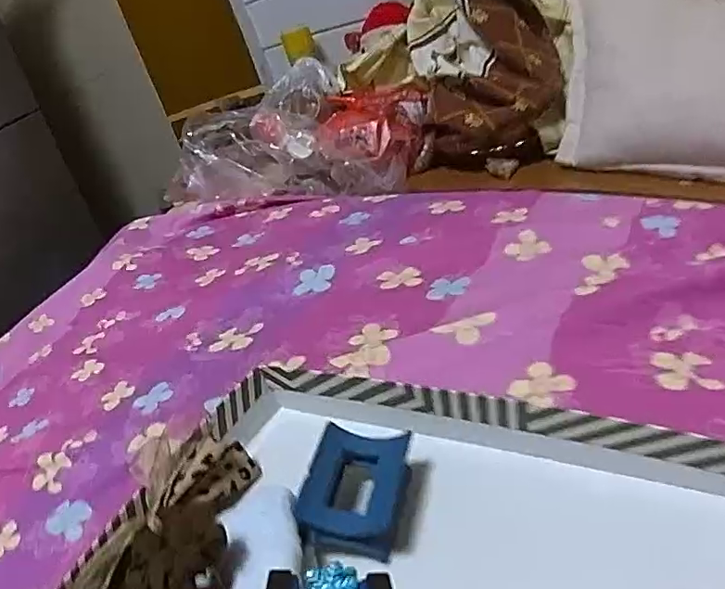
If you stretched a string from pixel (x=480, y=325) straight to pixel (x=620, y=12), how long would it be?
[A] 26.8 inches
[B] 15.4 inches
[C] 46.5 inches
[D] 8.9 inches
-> [A]
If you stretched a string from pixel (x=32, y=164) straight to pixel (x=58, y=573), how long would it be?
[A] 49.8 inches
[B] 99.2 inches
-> [A]
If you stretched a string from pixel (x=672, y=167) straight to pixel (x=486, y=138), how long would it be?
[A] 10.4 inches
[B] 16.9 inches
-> [A]
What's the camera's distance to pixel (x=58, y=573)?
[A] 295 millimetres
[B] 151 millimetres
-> [A]
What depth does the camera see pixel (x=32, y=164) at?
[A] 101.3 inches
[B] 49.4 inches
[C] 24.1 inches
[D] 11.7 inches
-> [B]
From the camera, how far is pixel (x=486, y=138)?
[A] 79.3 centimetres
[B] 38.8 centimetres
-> [A]
